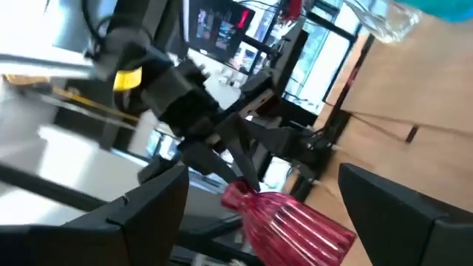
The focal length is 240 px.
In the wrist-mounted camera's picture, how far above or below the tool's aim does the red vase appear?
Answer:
Shift 8.9 centimeters down to line up.
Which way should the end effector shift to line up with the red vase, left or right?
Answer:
Easy: right.
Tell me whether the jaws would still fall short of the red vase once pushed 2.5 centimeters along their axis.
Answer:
Yes
